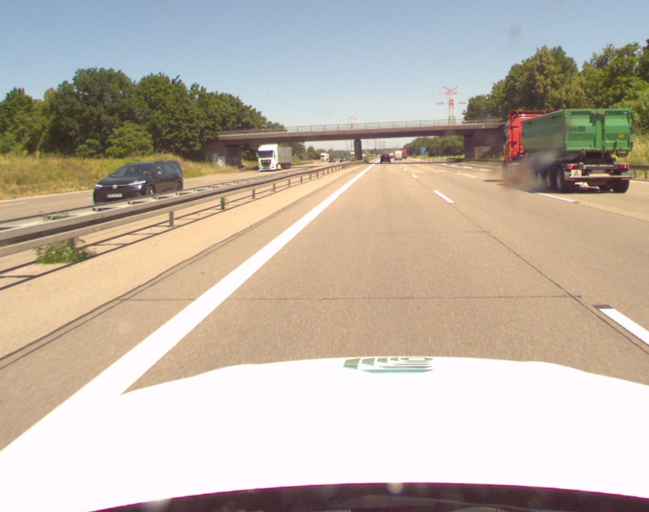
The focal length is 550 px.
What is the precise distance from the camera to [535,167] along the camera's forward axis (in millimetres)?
23699

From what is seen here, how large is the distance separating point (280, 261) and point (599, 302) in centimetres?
437

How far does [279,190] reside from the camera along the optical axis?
25686mm

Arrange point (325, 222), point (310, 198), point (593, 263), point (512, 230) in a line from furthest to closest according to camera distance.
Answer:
point (310, 198)
point (325, 222)
point (512, 230)
point (593, 263)

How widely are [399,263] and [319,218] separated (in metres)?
5.89

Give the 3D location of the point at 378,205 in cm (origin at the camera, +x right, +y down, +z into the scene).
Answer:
(171, -154, 1666)

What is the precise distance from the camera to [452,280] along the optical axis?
6580 mm

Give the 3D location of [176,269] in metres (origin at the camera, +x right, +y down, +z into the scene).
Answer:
(-2.00, 0.13, 8.04)

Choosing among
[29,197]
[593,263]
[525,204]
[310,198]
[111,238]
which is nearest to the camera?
[593,263]

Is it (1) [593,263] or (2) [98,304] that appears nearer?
(2) [98,304]

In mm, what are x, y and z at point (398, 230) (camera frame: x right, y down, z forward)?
(1518, -514, 11058)

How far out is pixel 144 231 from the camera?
12.3 meters

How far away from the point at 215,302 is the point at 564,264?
4.56 m

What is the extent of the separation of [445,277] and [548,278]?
1238 mm

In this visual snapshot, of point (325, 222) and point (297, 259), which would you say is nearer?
point (297, 259)

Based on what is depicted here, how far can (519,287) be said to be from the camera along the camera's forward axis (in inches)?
245

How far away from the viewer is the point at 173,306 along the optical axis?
6.04 metres

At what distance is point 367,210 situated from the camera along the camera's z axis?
14.9 metres

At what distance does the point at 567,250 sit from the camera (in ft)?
27.4

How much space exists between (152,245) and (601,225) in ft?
28.7

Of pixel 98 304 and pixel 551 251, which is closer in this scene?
pixel 98 304

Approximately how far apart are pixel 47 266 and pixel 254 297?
161 inches

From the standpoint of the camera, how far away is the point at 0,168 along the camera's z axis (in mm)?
42230
